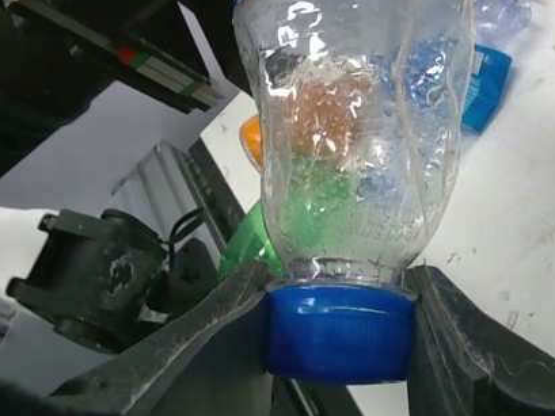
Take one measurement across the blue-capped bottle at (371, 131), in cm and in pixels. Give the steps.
True span ≈ 4.4 cm
Edges: (262, 131), (459, 131)
Span in the image = 459 - 262 = 197 px
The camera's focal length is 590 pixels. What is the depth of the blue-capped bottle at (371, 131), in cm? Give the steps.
Distance = focal length * true span / span in the image = 590 * 4.4 / 197 = 13.2 cm
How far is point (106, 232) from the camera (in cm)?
38.8
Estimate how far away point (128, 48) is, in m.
0.165
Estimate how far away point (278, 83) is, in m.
0.128
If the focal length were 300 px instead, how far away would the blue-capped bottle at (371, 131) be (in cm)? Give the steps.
Distance = focal length * true span / span in the image = 300 * 4.4 / 197 = 6.7 cm
